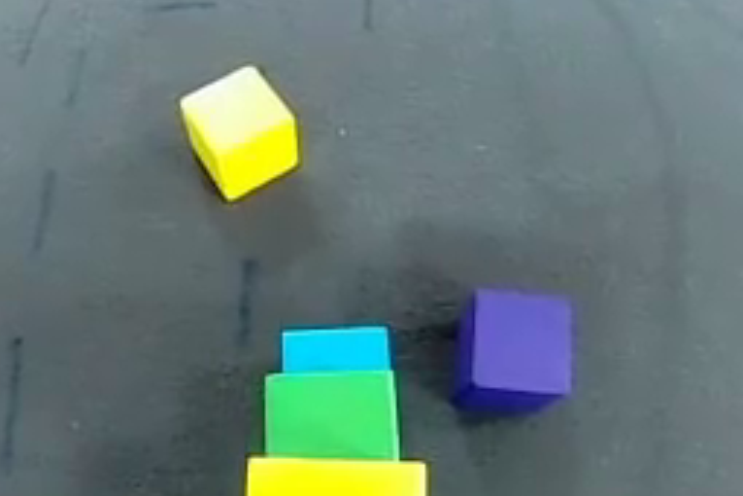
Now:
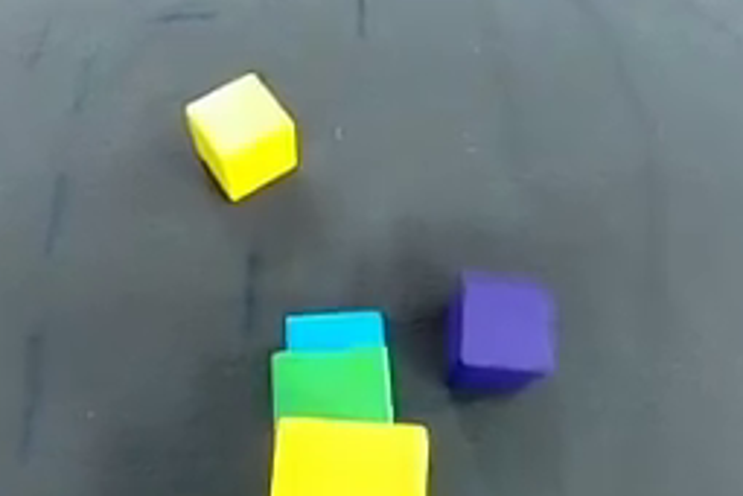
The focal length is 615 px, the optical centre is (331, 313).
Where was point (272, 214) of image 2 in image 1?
[270, 216]
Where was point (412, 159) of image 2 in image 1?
[420, 159]
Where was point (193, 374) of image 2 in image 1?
[184, 385]
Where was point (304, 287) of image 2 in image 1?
[302, 291]
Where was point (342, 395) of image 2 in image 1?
[341, 419]
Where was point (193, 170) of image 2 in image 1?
[188, 167]
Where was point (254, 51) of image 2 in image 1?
[255, 42]
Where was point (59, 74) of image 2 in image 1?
[52, 65]
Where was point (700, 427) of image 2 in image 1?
[717, 448]
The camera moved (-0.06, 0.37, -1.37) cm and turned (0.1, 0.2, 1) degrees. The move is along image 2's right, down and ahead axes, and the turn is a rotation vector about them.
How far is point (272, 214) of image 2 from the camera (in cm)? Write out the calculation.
Match in image 1: (270, 216)
Lens distortion: small
With the camera's turn undone = (270, 216) rotated by (-0.1, -0.2, -1) degrees = (266, 218)
Shift in x = 266 - 272 = -6 px, too small to triangulate
Estimated depth ≈ 23.7 cm
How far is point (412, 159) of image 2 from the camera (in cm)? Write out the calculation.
Match in image 1: (420, 159)
Lens distortion: small
With the camera's turn undone = (420, 159) rotated by (-0.1, -0.2, -1) degrees = (415, 159)
Shift in x = 415 - 412 = 3 px, too small to triangulate
Estimated depth ≈ 24.6 cm
